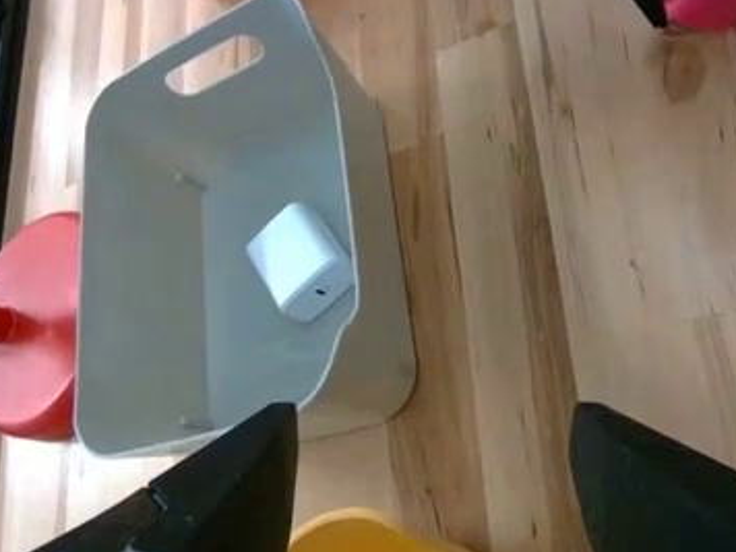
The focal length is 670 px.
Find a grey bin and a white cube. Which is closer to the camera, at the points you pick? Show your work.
Grey bin: pixel (166, 174), depth: about 38.7 cm
White cube: pixel (296, 263), depth: about 32.6 cm
Compare the depths: 32.6 < 38.7
Closer: white cube
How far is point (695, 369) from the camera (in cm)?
25.5
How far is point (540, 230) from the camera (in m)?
0.300
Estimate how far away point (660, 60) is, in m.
0.291
